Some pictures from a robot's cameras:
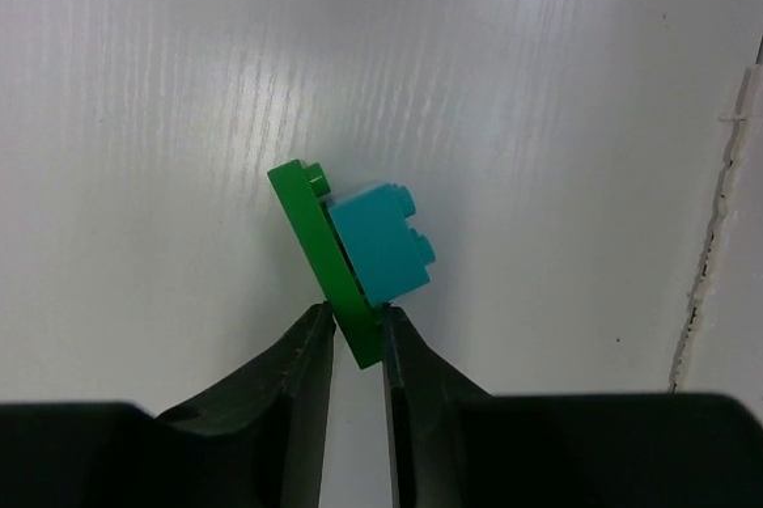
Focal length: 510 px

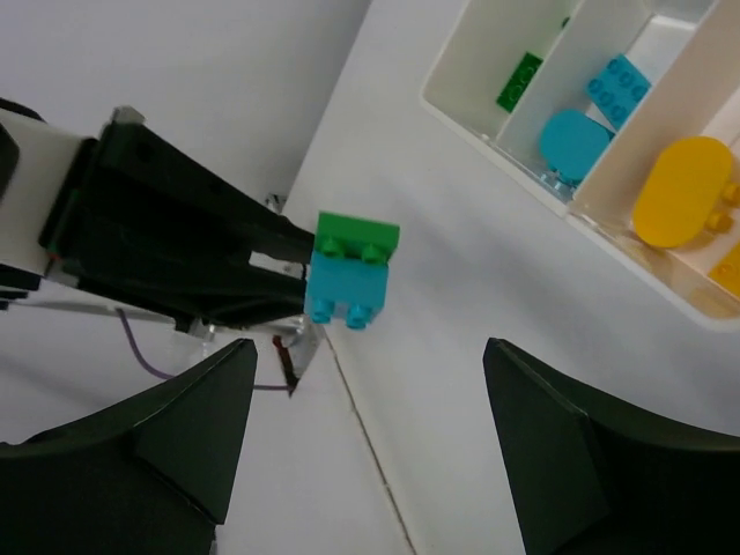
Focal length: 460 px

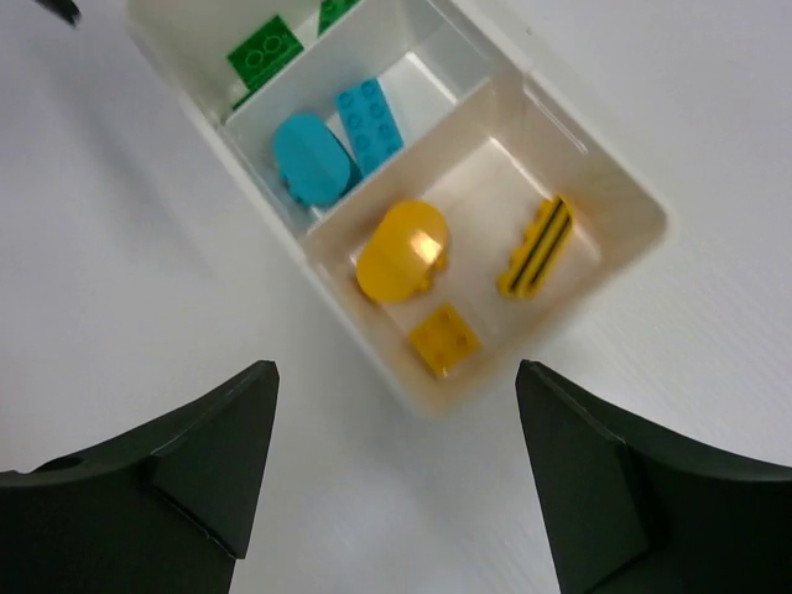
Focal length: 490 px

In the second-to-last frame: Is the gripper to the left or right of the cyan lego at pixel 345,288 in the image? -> right
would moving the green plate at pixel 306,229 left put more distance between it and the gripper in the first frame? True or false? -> true
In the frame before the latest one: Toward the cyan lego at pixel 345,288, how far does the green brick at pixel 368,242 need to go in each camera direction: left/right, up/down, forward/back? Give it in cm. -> 0.9 centimeters to the left, 1.8 centimeters down, 0.7 centimeters forward
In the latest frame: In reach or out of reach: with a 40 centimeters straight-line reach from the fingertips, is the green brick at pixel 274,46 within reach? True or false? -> true
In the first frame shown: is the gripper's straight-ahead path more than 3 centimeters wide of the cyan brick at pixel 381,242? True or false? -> false
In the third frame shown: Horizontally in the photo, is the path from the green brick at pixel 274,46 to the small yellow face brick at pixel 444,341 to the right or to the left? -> right
